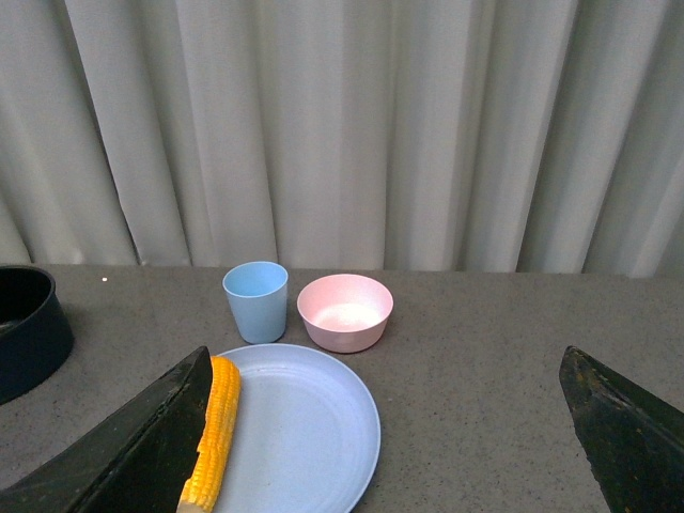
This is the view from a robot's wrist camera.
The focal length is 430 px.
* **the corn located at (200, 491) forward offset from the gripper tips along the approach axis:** 4.7in
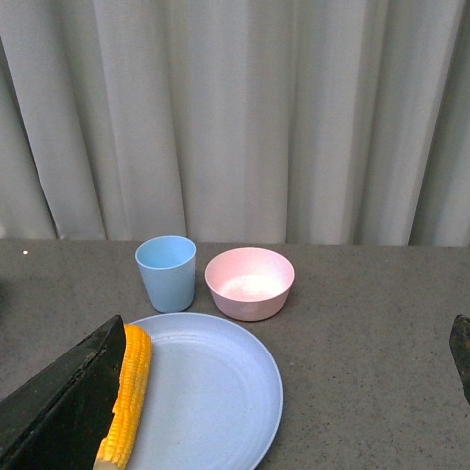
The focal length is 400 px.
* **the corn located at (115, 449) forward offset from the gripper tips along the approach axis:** 4.7in
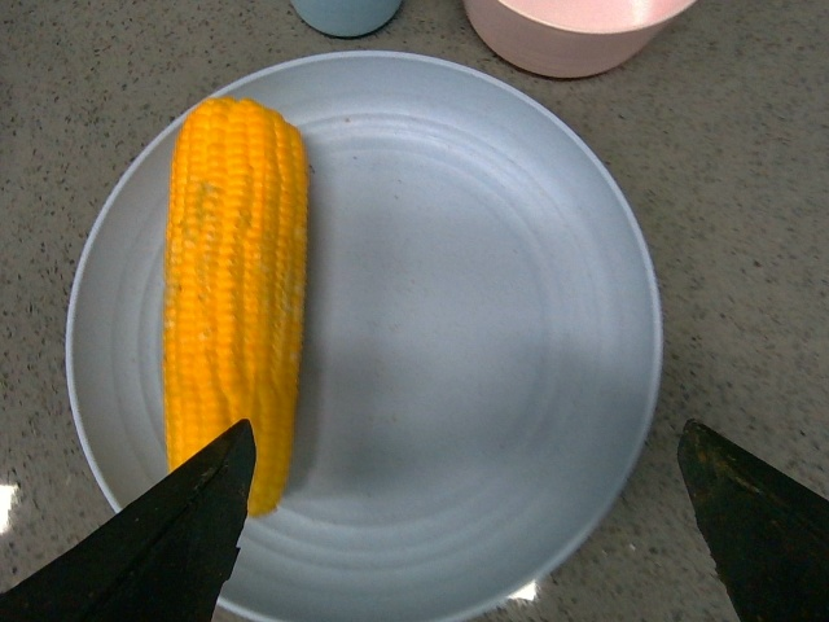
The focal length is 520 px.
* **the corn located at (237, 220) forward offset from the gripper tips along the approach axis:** 3.7in
